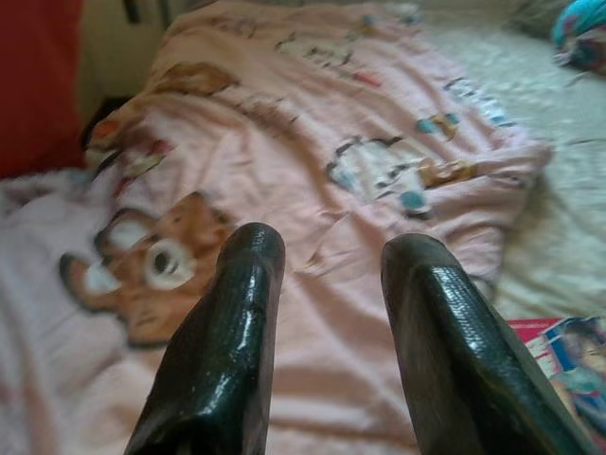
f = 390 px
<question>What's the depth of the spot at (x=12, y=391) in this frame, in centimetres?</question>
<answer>25.4 centimetres</answer>
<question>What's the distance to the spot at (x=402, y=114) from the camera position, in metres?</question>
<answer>0.672 metres</answer>
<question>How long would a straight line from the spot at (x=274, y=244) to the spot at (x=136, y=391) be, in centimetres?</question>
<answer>26.5 centimetres</answer>
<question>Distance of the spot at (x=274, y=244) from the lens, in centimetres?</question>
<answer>9.6 centimetres</answer>
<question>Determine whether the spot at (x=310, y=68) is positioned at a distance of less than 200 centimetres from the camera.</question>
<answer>yes</answer>
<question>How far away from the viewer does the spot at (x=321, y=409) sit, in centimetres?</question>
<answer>25.9 centimetres</answer>
